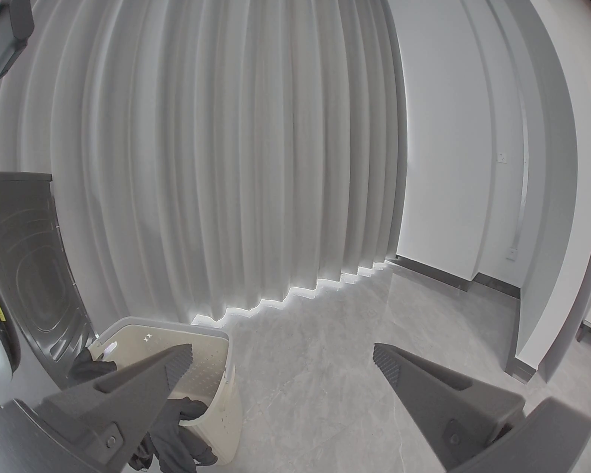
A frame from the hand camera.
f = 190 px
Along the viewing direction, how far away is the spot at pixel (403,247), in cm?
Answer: 167.4 cm
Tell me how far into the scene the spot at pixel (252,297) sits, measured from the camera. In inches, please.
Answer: 40.6 in
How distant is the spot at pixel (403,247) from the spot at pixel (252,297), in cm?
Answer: 141.7 cm
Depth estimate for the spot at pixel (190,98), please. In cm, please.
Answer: 65.3 cm
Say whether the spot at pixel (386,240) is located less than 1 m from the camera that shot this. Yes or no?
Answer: No
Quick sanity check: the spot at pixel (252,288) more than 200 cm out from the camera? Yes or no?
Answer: No
